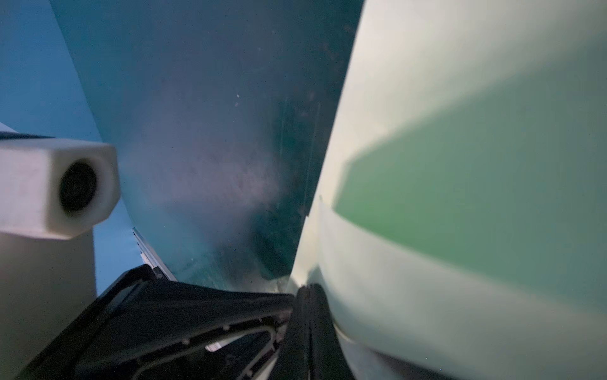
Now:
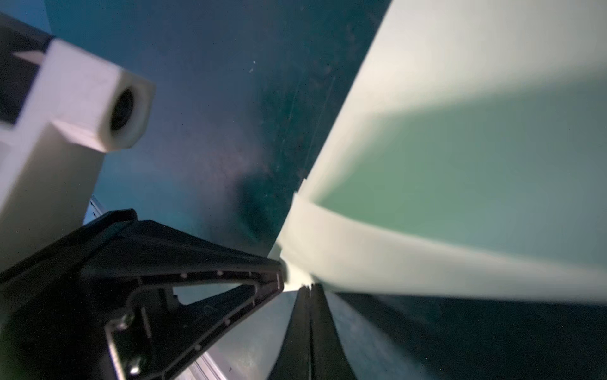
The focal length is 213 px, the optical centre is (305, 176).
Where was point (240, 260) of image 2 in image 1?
[249, 308]
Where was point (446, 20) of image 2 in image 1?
[443, 21]
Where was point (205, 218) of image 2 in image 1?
[222, 250]
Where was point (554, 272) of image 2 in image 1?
out of view
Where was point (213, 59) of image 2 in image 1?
[203, 96]
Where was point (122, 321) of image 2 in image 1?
out of view
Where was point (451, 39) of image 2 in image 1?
[453, 44]
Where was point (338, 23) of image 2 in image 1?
[315, 43]
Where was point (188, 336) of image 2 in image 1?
out of view
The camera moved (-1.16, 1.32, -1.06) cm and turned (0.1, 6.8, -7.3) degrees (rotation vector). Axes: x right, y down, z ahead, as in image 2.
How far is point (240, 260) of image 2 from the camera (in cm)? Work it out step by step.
In image 1: (249, 308)
Lens distortion: small, but non-square pixels can throw off triangulation
Estimated depth ≈ 10.0 cm
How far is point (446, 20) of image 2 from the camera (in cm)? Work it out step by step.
In image 1: (443, 21)
Lens distortion: small, but non-square pixels can throw off triangulation
Estimated depth ≈ 5.6 cm
